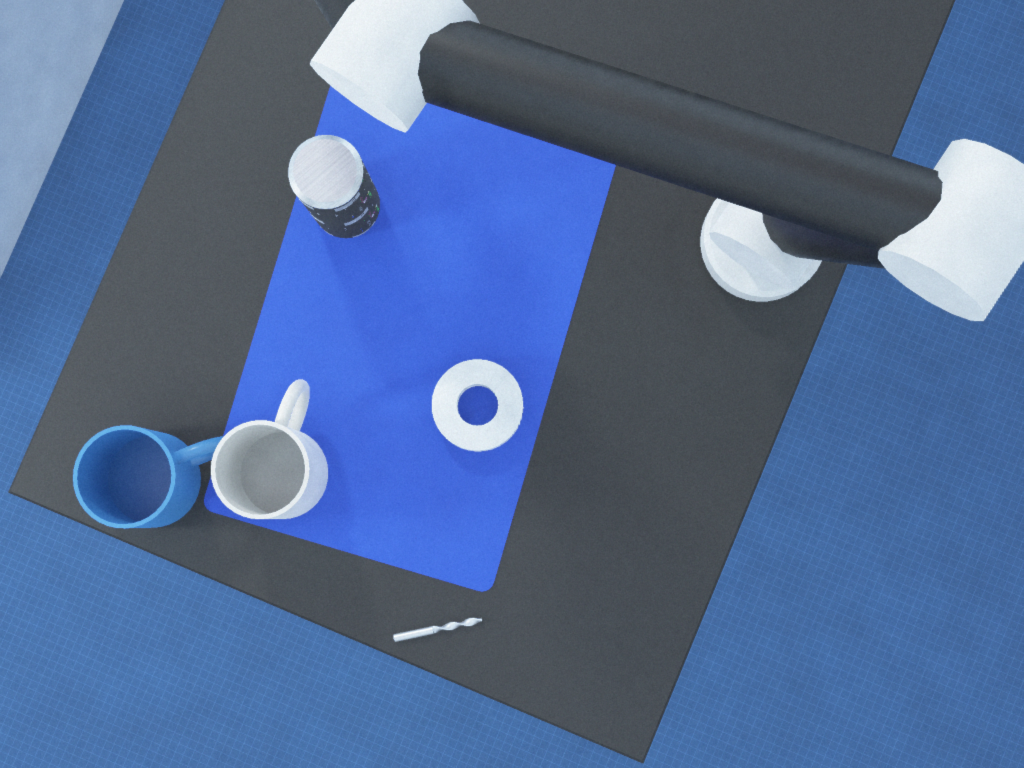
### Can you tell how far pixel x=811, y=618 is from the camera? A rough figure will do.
It's roughly 2.0 meters from the lens.

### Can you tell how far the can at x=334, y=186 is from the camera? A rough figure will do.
It's roughly 1.2 meters from the lens.

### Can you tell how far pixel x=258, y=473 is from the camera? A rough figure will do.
It's roughly 1.3 meters from the lens.

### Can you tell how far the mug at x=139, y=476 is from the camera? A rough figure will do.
It's roughly 1.3 meters from the lens.

